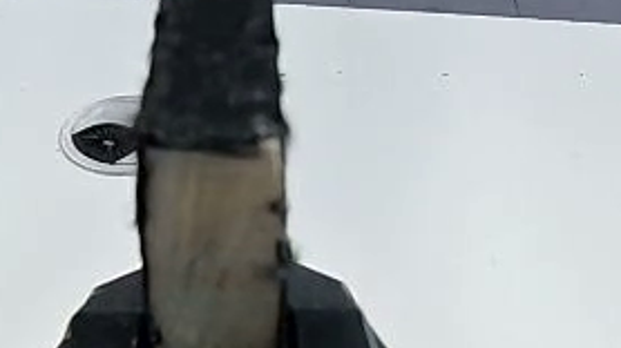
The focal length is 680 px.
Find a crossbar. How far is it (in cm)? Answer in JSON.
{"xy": [211, 246], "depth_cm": 6.4}
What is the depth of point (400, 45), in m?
0.330
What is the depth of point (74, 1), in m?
0.367
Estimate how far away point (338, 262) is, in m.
0.230
